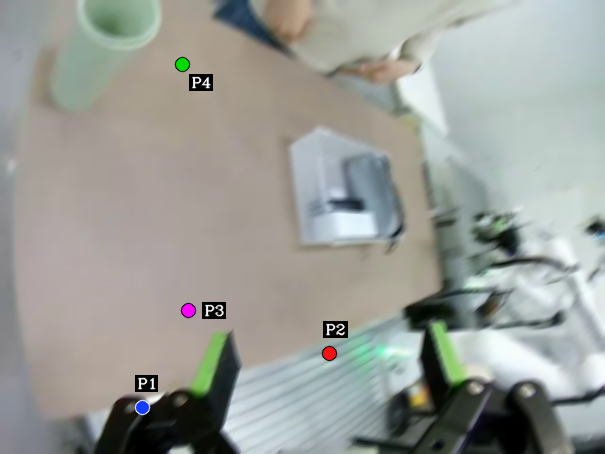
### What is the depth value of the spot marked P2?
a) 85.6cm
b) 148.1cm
a

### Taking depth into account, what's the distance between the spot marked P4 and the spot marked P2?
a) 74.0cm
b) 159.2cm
a

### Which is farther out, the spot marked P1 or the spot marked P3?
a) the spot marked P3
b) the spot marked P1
a

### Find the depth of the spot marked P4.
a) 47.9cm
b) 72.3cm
a

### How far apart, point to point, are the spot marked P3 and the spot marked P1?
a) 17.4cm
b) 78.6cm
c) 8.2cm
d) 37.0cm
d

